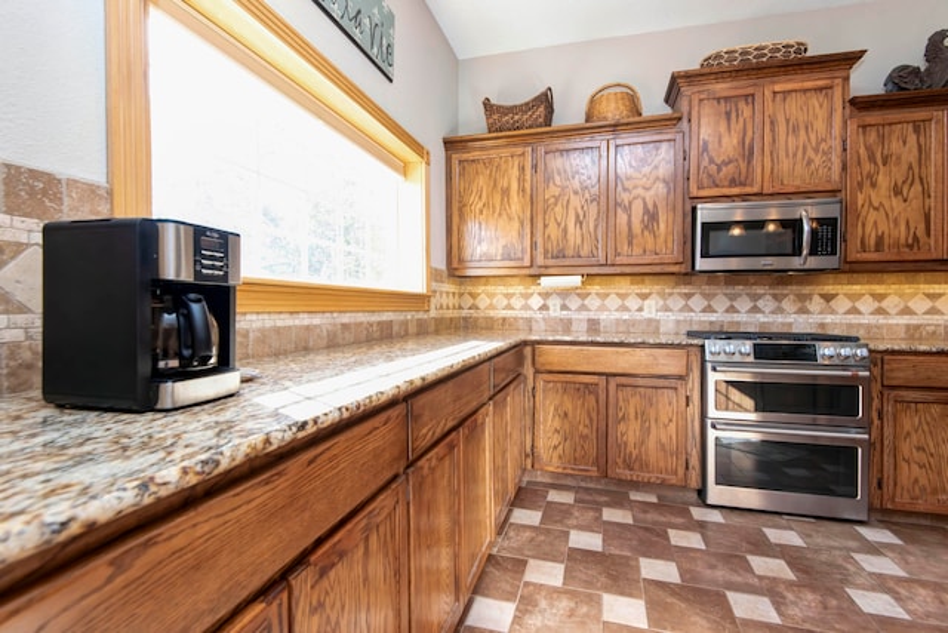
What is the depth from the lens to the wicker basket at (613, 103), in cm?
277.0
